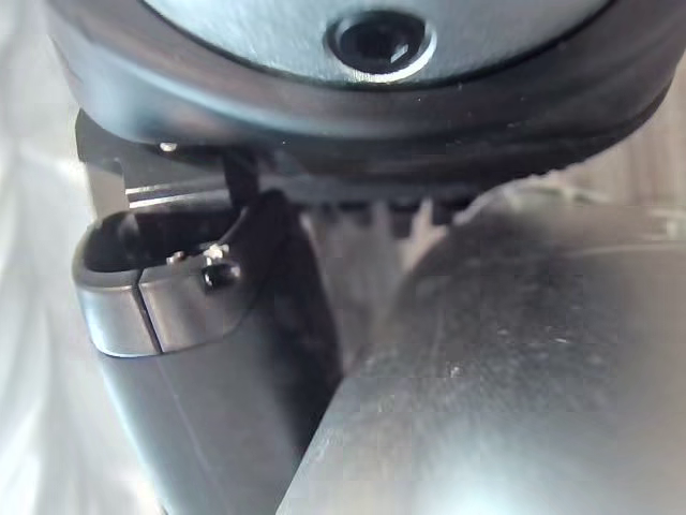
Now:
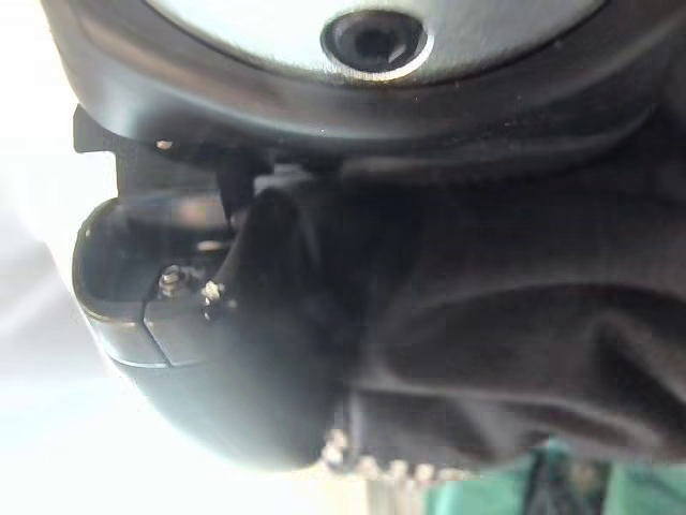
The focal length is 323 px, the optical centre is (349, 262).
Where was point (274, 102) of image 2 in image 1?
moved
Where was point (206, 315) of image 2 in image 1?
moved
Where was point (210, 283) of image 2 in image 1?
moved
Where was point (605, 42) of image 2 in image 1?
on the gripper
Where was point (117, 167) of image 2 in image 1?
moved
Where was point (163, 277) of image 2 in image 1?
moved
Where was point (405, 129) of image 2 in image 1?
moved
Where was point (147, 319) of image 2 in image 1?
moved
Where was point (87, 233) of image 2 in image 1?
moved
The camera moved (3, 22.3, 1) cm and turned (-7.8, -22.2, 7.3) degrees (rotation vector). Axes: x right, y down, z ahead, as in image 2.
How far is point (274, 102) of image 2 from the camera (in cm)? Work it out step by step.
Same point in image 1: it moved, so can't triangulate
Estimated depth ≈ 5.2 cm
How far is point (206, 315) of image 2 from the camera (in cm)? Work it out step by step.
Same point in image 1: it moved, so can't triangulate
Estimated depth ≈ 5.6 cm
